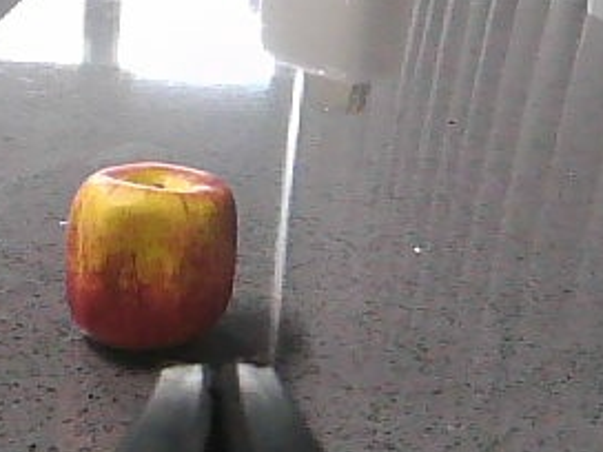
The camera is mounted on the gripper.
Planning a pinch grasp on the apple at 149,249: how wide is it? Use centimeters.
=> 6.4 centimeters
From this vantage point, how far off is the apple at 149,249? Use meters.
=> 0.405 meters
